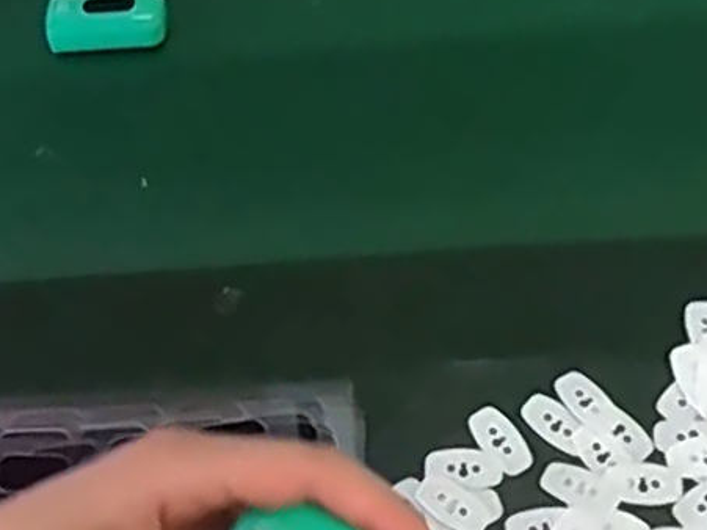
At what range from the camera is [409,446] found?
39.0 cm

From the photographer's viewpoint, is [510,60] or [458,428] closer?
[458,428]

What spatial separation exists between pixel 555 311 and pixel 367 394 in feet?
0.306

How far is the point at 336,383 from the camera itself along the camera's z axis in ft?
1.345

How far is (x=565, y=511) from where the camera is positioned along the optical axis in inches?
14.66

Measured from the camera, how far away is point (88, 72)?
0.558m

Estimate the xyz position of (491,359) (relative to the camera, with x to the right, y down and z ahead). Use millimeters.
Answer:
(60, 42, 412)

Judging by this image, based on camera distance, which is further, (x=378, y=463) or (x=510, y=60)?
(x=510, y=60)

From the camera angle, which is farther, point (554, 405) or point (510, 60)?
point (510, 60)

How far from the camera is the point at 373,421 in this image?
39.8 cm

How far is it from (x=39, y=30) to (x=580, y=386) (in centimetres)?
36.7

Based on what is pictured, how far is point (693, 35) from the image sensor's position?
0.595 m

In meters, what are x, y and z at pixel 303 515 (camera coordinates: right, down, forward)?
(-0.013, 0.064, 0.236)

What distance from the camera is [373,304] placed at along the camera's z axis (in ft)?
1.423

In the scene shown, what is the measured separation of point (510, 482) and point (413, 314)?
0.089m

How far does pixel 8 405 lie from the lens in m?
0.403

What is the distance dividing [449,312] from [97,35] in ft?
0.909

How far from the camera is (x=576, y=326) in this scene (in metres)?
0.422

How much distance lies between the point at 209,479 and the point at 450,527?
6.46 inches

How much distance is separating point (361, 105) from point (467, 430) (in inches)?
10.33

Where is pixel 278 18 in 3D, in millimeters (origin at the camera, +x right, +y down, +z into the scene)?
(-47, -151, 600)
